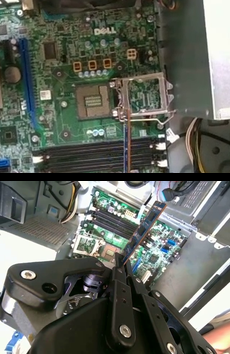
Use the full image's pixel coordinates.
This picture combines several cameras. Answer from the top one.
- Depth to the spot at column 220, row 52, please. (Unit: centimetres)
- Close to 21.7 cm.
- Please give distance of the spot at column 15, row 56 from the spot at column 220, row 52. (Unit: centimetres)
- Around 24.2 cm.
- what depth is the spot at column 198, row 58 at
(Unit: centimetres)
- 23.9 cm from the camera.
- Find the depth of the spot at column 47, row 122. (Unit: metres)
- That's 0.349 m.
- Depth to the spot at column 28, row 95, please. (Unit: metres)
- About 0.344 m from the camera.
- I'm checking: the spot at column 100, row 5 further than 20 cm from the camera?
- Yep.
